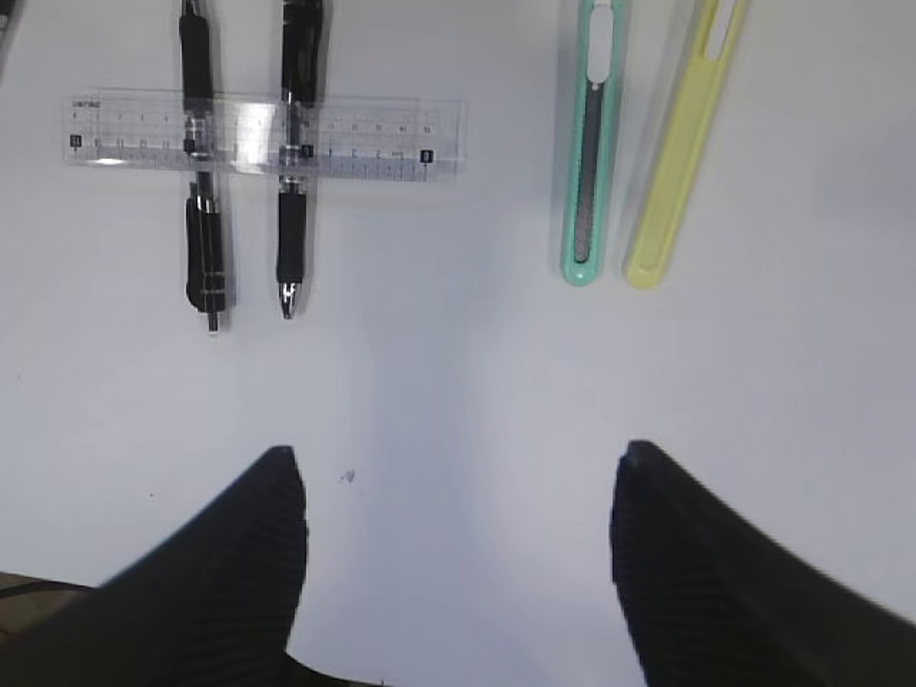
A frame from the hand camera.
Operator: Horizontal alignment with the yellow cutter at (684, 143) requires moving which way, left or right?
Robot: right
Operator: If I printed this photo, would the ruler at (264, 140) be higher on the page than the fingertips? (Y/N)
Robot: Y
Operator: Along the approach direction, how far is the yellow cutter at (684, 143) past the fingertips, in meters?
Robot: 0.181
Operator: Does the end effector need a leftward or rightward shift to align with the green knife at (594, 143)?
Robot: right
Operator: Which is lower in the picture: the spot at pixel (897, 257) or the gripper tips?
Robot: the gripper tips
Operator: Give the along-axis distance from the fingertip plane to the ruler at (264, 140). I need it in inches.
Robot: 8.1
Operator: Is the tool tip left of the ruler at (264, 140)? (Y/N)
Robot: N
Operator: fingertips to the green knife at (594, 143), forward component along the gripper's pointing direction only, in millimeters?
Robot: 185
